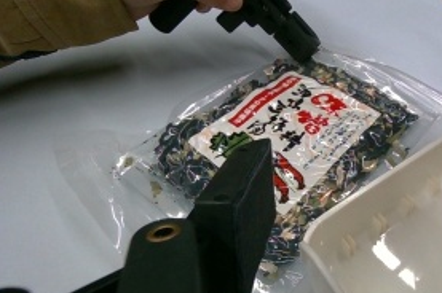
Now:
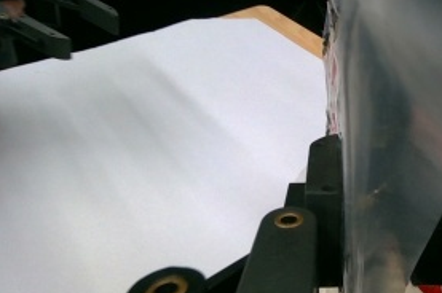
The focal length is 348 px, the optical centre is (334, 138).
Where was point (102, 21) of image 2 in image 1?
moved
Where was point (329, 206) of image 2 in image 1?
moved
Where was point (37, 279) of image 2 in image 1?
[53, 210]
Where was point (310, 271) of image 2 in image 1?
on the gripper
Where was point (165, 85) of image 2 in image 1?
out of view
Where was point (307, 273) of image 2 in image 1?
on the gripper
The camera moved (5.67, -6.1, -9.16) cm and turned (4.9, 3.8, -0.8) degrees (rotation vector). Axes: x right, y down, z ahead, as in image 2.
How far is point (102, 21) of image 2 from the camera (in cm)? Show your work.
In image 1: it moved, so can't triangulate
Depth ~ 35.4 cm
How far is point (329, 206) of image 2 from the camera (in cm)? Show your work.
In image 1: it moved, so can't triangulate
Depth ~ 8.0 cm
